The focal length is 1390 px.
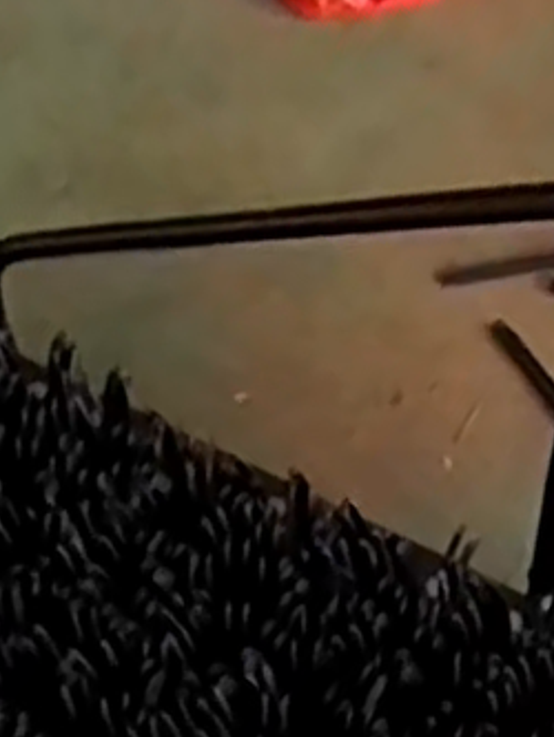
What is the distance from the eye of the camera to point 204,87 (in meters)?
0.660

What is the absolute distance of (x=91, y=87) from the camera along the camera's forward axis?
68.9cm

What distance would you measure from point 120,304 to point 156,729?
26.7cm

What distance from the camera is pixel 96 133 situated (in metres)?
0.670

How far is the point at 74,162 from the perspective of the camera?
65.9 centimetres

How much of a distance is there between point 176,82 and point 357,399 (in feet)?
0.675

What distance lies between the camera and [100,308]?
1.937 ft

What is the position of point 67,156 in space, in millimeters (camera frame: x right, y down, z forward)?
(-95, -97, 662)

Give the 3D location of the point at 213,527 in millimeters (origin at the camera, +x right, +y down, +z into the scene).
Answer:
(-18, 45, 392)

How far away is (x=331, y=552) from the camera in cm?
38.3

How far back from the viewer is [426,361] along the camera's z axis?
0.566 metres

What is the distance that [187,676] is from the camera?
1.190 ft

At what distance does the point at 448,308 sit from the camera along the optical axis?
57.9 cm

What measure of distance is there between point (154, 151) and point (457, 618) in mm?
354

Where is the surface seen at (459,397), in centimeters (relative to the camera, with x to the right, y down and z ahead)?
(7.3, 1.2, 55.3)
